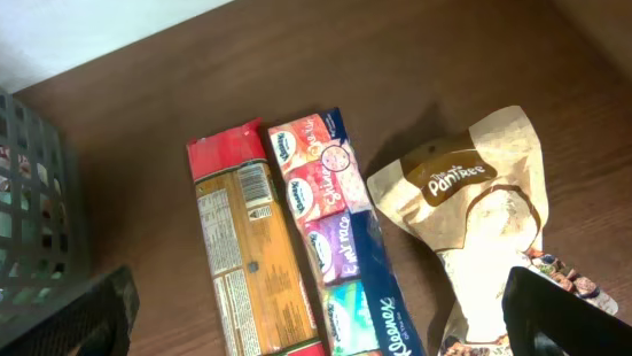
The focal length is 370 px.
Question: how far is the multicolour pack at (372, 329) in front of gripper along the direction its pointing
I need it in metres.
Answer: Approx. 0.125m

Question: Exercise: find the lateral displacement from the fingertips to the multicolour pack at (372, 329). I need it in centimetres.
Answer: 3.7cm to the right

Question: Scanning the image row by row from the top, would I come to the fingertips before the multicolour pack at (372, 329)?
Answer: Yes

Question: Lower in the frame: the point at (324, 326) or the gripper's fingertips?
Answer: The point at (324, 326)

